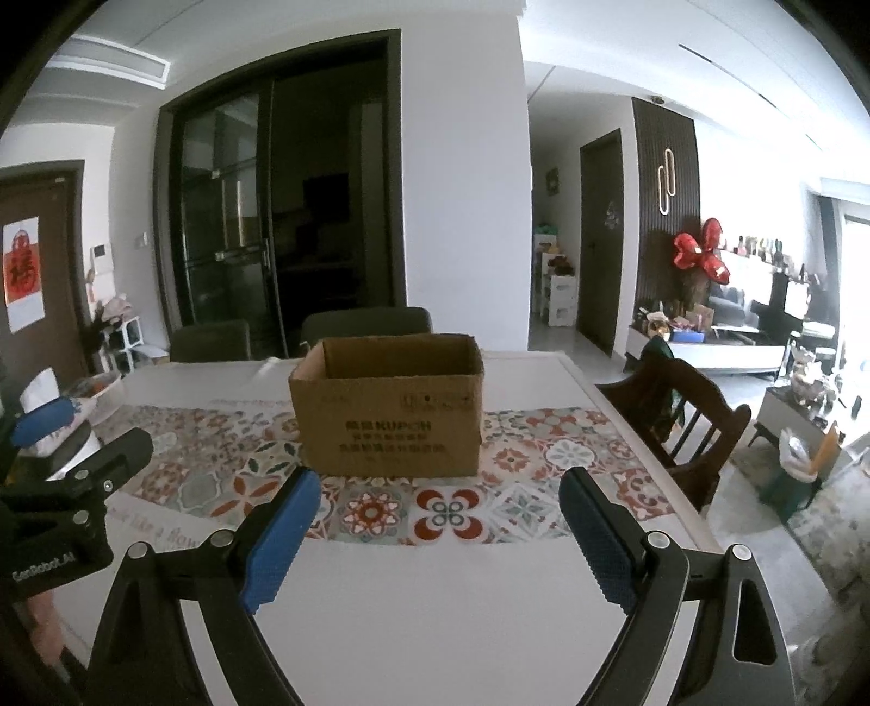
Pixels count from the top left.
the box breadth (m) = 0.227
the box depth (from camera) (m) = 0.378
